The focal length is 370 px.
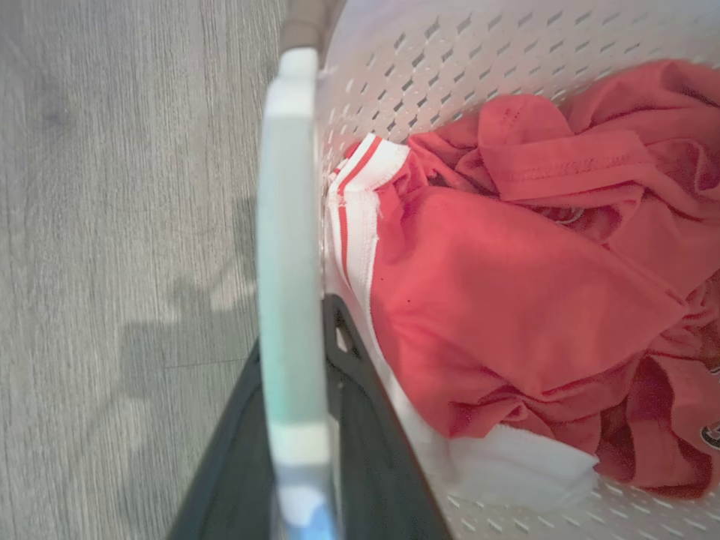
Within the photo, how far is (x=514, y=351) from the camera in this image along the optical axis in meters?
0.184

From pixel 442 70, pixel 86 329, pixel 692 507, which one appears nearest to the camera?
pixel 442 70

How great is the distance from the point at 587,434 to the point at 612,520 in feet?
0.123

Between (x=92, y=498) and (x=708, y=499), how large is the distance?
33.0 centimetres

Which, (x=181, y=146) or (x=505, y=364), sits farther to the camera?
(x=181, y=146)

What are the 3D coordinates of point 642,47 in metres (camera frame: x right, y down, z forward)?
(0.133, -0.105, 0.177)

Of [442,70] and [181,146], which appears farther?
[181,146]

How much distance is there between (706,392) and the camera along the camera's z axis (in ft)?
0.671

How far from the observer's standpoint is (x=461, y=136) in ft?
0.608

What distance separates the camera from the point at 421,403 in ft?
0.592

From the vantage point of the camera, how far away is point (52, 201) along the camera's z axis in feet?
0.678

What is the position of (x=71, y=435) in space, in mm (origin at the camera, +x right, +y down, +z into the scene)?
(-175, 101, 204)

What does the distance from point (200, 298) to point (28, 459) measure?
14.3 cm

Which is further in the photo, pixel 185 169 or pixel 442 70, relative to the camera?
pixel 185 169

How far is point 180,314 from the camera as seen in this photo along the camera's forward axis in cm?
21.7

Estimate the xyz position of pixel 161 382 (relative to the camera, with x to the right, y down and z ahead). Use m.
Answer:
(-0.121, 0.069, 0.214)

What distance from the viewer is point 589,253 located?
0.593 ft

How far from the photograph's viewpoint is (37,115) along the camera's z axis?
0.681ft

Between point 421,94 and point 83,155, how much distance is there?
0.679 ft

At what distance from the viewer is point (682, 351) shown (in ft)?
0.703

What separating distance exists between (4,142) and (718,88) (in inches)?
15.71

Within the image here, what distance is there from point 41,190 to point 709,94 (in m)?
0.372

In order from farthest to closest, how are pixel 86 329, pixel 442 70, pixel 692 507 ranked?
pixel 86 329 → pixel 692 507 → pixel 442 70
